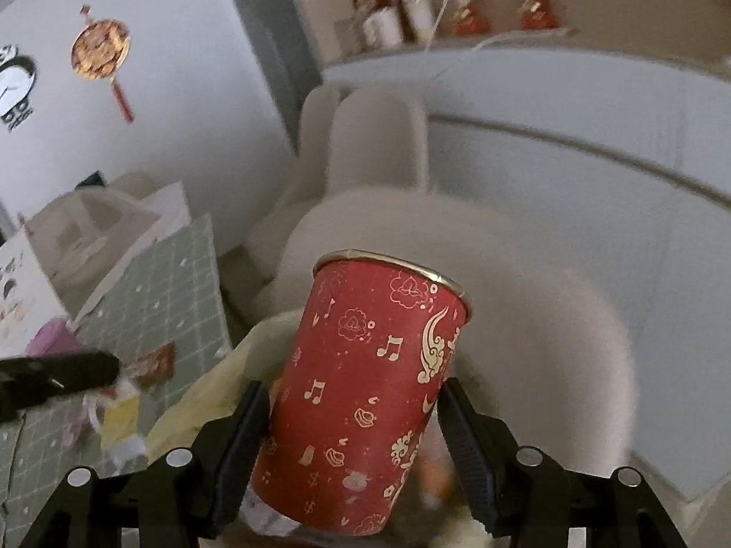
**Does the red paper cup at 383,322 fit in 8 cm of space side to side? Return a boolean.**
true

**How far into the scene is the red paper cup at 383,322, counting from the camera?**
101 mm

